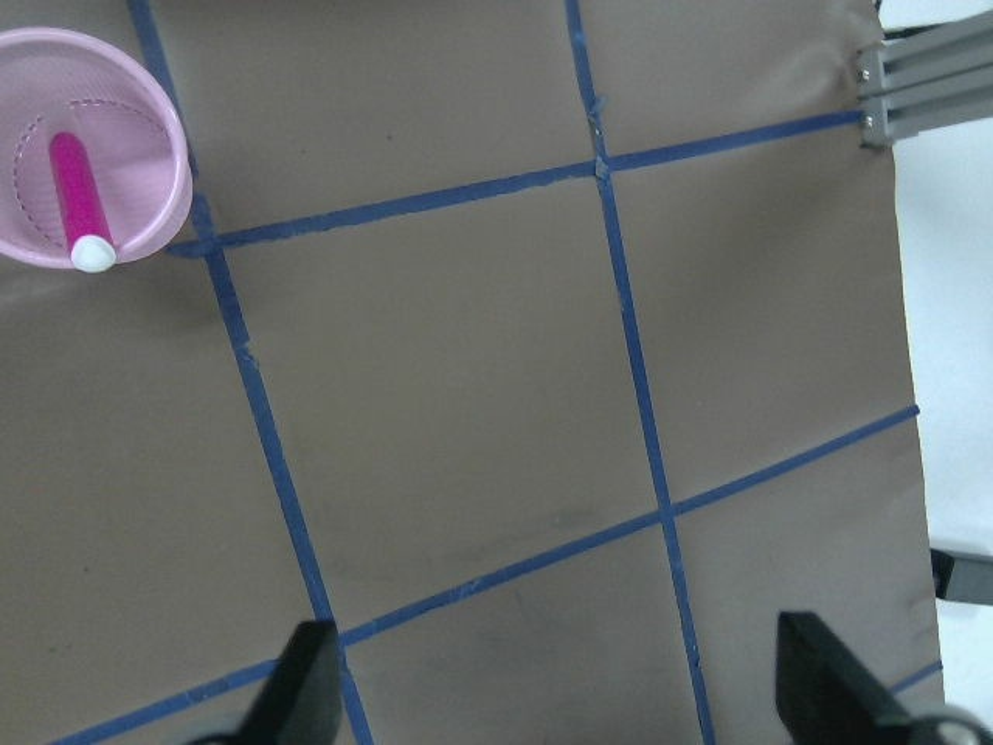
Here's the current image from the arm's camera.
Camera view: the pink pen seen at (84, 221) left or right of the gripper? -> left
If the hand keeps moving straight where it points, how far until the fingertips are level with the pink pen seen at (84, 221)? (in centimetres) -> 12.7
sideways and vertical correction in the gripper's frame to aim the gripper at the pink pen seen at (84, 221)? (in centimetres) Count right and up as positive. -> -17.1, 10.2
